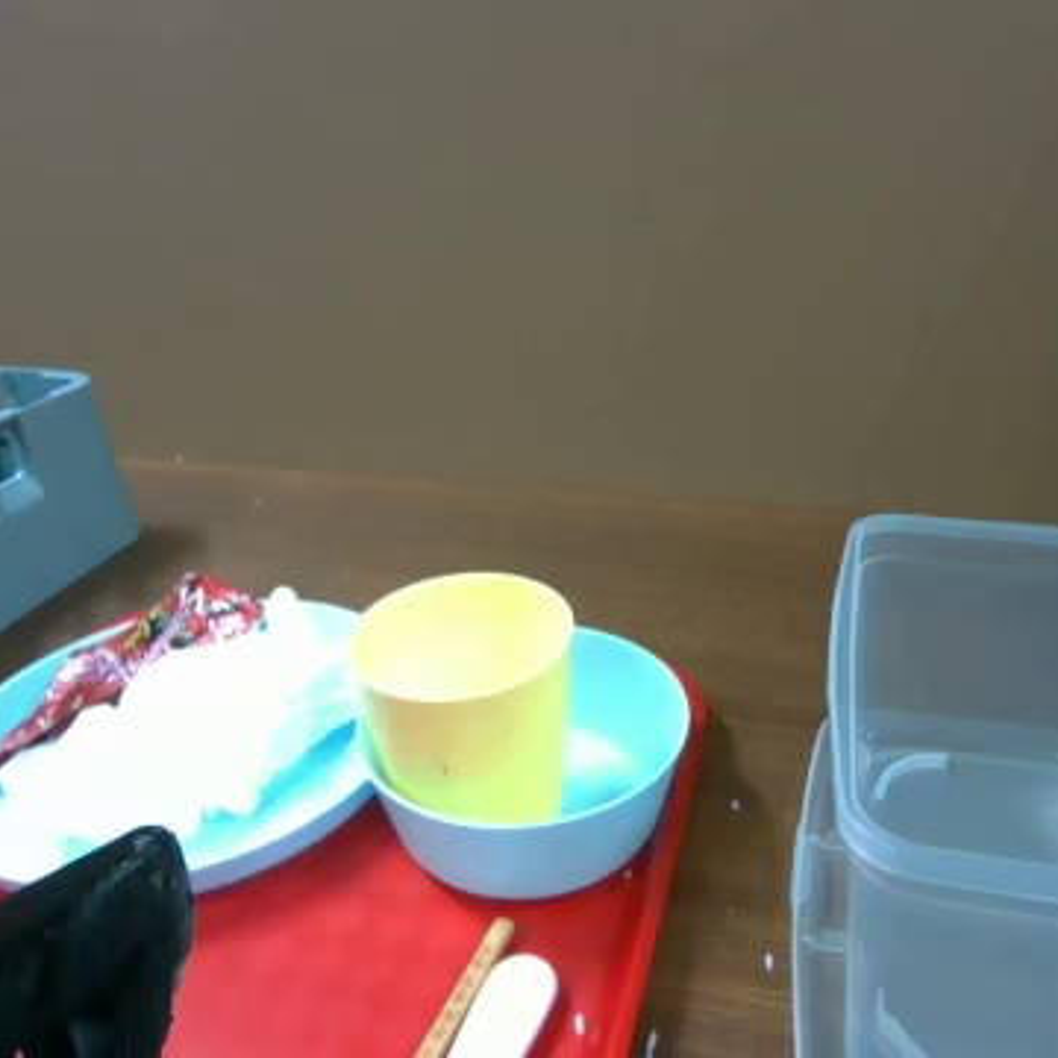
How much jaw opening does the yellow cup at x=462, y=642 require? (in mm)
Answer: approx. 64 mm
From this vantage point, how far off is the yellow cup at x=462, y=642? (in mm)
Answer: approx. 346 mm
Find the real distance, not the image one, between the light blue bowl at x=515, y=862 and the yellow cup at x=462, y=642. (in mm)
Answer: approx. 80 mm
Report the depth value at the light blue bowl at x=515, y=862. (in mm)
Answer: approx. 310 mm
